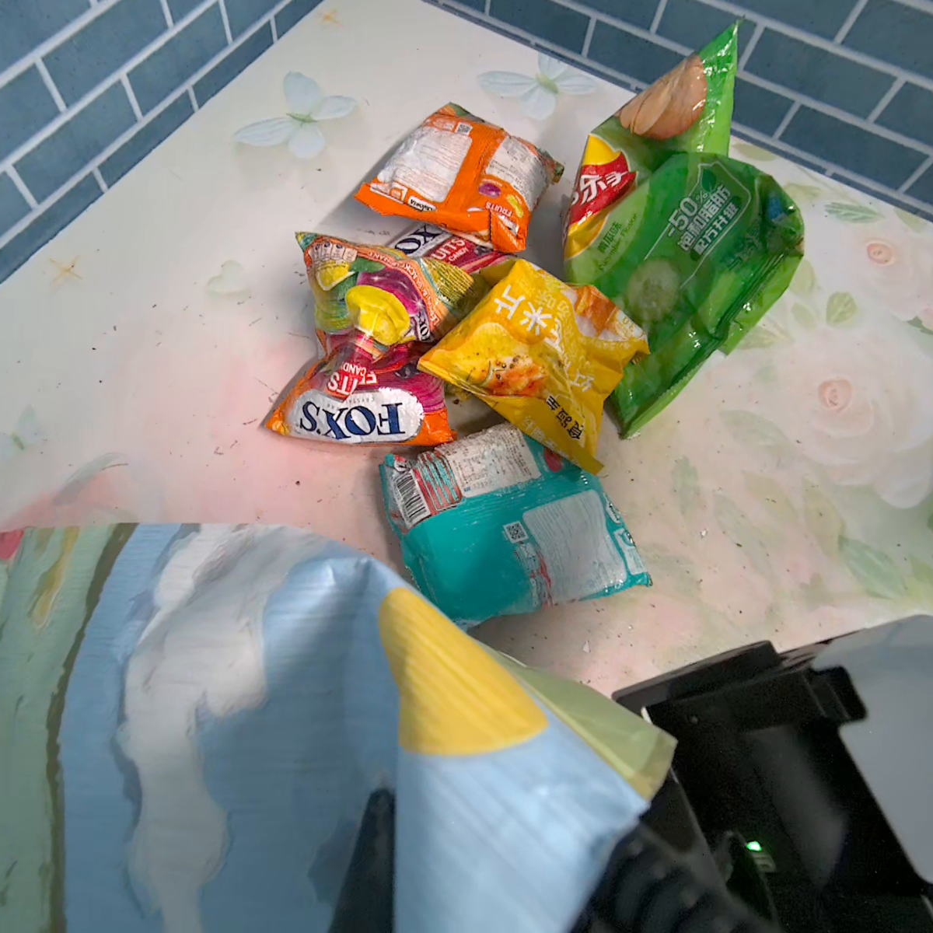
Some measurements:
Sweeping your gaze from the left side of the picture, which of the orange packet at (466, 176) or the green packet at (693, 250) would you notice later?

the green packet

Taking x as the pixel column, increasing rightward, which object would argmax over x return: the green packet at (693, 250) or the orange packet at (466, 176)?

the green packet

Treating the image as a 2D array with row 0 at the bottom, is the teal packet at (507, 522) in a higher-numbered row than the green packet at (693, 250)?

no

